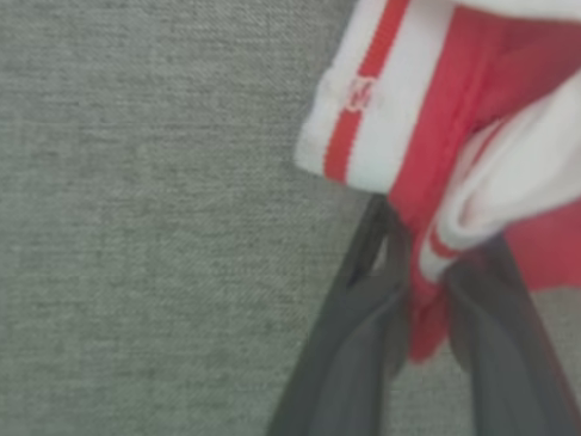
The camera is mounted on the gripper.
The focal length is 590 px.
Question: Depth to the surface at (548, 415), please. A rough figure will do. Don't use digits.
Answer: Six centimetres.

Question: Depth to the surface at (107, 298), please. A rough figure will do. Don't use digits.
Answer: Fourteen centimetres.

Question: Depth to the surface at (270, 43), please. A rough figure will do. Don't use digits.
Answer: Fourteen centimetres.

